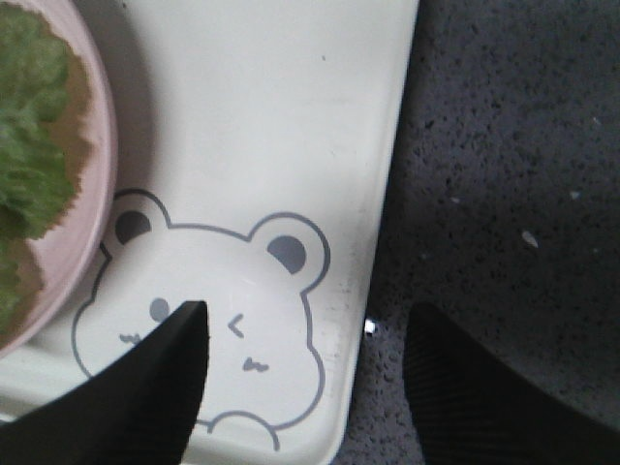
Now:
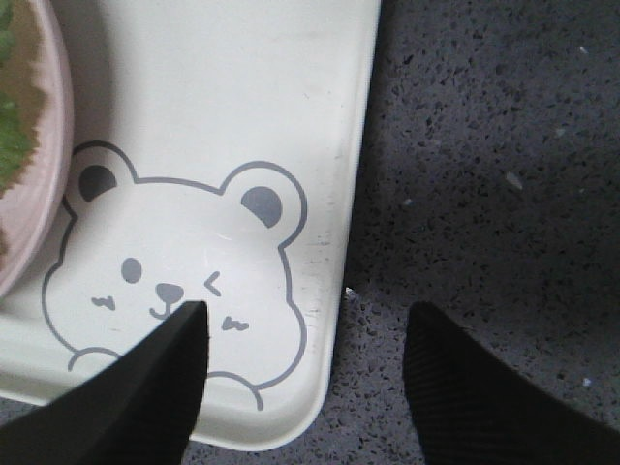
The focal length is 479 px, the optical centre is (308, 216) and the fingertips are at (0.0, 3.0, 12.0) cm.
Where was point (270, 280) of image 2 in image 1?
[292, 324]
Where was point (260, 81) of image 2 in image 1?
[290, 140]
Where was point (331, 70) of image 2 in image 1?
[358, 132]
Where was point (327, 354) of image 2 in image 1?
[346, 397]
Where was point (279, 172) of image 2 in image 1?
[304, 223]
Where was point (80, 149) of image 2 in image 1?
[119, 196]
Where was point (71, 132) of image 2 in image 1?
[113, 180]
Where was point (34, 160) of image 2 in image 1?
[75, 204]
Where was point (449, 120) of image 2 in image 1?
[467, 181]
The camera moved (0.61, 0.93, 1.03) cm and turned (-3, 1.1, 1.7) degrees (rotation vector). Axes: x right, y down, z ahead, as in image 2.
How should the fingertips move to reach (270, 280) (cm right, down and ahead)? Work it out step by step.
Same point in image 1: (292, 324)
Lens distortion: small
Without the rotation = (292, 324) rotated by (3, -1.1, -1.7) degrees = (286, 299)
Disparity in y = 299 - 280 = 19 px
Pixels from centre = 299 - 216 = 83 px
Depth = (focal length · move down - pixels from centre · move ahead) / disparity = (479 · 0.93 - 83 · 1.03) / 19 = (445.47 - 85.49) / 19 = 359.98 / 19 = 18.9 cm
Right of the camera = (x - centre x) · depth / focal length = (270 - 308) · 18.9 / 479 = -1.5 cm
Down from the camera = (y - centre y) · depth / focal length = (280 - 216) · 18.9 / 479 = 2.5 cm
Offset = (right, down, depth) - fingertips = (-1.5, 2.5, 18.9) - (0.0, 3.0, 12.0) = (-1.5, -0.5, 6.9) cm
Between the fingers? no
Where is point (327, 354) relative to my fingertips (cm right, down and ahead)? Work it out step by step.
Same point in image 1: (346, 397)
Lens distortion: small
Without the rotation = (346, 397) rotated by (3, -1.1, -1.7) degrees = (341, 368)
Disparity in x = 341 - 327 = 14 px
Pixels from centre = 341 - 308 = 33 px
Depth = (focal length · move right - pixels from centre · move ahead) / disparity = (479 · 0.61 - 33 · 1.03) / 14 = (292.19 - 33.99) / 14 = 258.2 / 14 = 18.4 cm
Right of the camera = (x - centre x) · depth / focal length = (327 - 308) · 18.4 / 479 = 0.7 cm
Down from the camera = (y - centre y) · depth / focal length = (354 - 216) · 18.4 / 479 = 5.3 cm
Offset = (right, down, depth) - fingertips = (0.7, 5.3, 18.4) - (0.0, 3.0, 12.0) = (0.7, 2.3, 6.4) cm
Between the fingers? no
